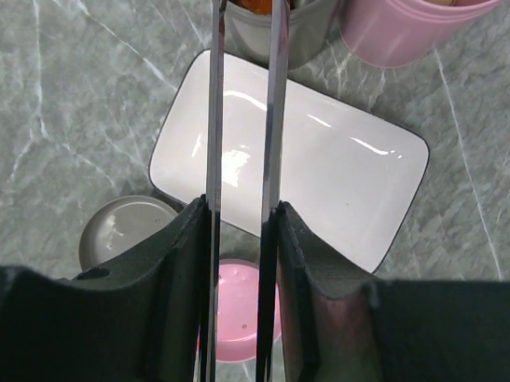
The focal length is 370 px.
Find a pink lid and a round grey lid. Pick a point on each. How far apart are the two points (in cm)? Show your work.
Pink lid: at (238, 274), depth ≈ 37.9 cm
Round grey lid: at (128, 220), depth ≈ 38.9 cm
Gap across the image ≈ 13.0 cm
Depth gap = 38.9 - 37.9 = 1.0 cm
Total distance = sqrt(gap across the image^2 + depth gap^2) = sqrt(13.0^2 + 1.0^2) = 13.0 cm
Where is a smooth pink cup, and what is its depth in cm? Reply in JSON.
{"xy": [392, 27], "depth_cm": 27.1}
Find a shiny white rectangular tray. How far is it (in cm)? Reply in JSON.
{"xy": [354, 167], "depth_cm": 37.0}
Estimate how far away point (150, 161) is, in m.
0.368
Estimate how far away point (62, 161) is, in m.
0.406
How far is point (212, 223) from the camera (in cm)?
12.7
